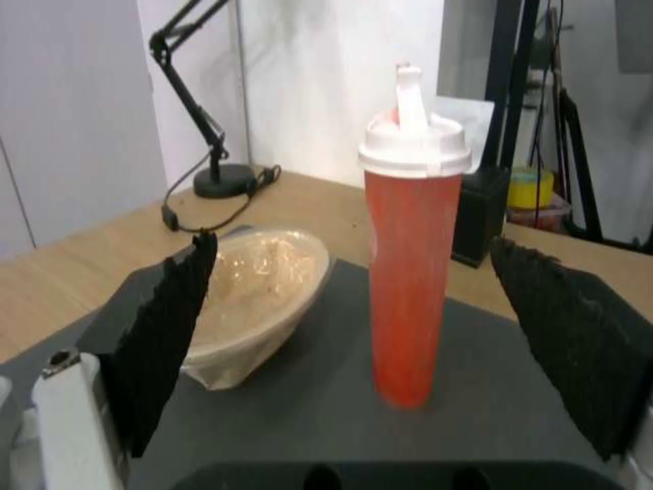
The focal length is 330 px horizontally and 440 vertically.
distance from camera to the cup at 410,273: 10.0 inches
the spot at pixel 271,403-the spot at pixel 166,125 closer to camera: The spot at pixel 271,403
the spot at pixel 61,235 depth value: 37.2 inches
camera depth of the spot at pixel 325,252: 15.2 inches
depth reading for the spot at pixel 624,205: 97.1 inches
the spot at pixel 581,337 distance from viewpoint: 3.3 inches
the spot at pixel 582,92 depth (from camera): 95.4 inches
